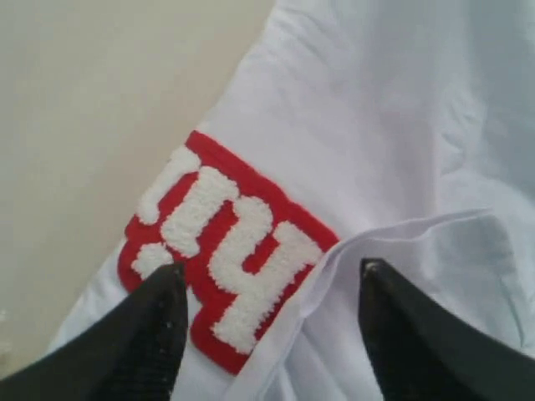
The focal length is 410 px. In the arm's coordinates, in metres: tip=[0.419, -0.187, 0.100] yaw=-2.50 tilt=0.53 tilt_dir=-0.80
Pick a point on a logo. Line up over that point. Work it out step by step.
Logo: pixel (211, 213)
Spot straight below the gripper: (282, 274)
Offset right in the image ≈ -0.034 m
Offset up in the image ≈ 0.029 m
Image right, in the arm's axes = (cos(yaw), sin(yaw)) = (cos(-2.50), sin(-2.50)) = (-0.801, -0.598)
Image up, in the arm's axes = (-sin(yaw), cos(yaw)) = (0.598, -0.801)
Move = offset right × image right + offset up × image up = -0.034 × (-0.801, -0.598) + 0.029 × (0.598, -0.801) = (0.045, -0.003) m
Goal = tip + move = (0.419, -0.187) + (0.045, -0.003) = (0.464, -0.190) m
Distance to move = √(0.045² + (-0.003)²) = 0.045 m
Already lined up (within 0.02 m)? 0.045 ≥ 0.02, so no
